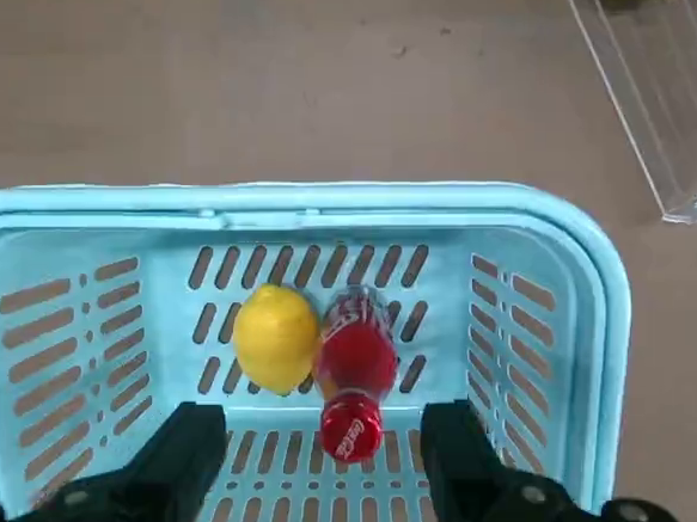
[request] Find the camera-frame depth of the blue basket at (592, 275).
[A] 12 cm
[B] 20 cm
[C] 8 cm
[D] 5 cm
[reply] B
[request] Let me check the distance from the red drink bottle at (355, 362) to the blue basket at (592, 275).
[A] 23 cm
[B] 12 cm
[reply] B
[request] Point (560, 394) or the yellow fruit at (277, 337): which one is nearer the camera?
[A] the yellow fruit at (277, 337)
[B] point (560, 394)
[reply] B
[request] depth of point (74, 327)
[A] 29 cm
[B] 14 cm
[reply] A
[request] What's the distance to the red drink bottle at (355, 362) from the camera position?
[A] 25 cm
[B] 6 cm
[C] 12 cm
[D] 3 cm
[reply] A
